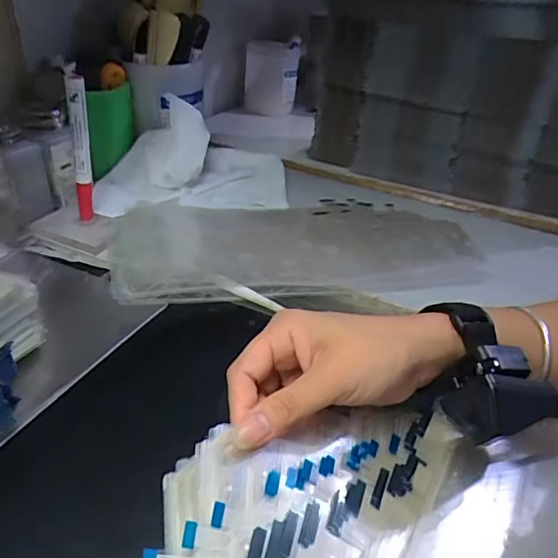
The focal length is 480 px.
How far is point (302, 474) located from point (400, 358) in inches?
3.10

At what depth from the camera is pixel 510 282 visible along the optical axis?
49.0cm

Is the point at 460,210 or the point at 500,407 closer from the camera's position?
the point at 500,407

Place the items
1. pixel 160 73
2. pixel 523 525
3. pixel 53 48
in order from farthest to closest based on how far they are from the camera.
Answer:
pixel 160 73 > pixel 53 48 > pixel 523 525

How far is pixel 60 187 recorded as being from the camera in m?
0.525

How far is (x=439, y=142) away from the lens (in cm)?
64.1

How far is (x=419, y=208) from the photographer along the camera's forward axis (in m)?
0.610

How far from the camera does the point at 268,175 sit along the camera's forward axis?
0.647 meters

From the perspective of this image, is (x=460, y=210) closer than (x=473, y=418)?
No

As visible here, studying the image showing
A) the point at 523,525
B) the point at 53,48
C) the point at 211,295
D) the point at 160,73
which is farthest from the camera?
the point at 160,73

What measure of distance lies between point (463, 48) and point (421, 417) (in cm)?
42.4

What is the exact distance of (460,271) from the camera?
49.6cm

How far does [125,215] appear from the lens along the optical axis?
0.522m

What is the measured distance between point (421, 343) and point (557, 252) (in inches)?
14.60

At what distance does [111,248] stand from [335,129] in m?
0.375

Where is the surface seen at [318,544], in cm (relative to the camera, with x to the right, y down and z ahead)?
(1.9, 12.4, 22.4)

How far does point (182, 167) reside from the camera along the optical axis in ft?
1.931

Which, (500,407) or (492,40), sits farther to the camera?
(492,40)

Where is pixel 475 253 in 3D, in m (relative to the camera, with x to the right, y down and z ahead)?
(0.218, -0.028, 0.530)

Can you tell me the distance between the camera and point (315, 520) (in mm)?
231

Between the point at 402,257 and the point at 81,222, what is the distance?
342mm

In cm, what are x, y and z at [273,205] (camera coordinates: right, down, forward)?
(-0.7, -9.0, 59.1)

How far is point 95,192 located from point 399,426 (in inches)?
17.48
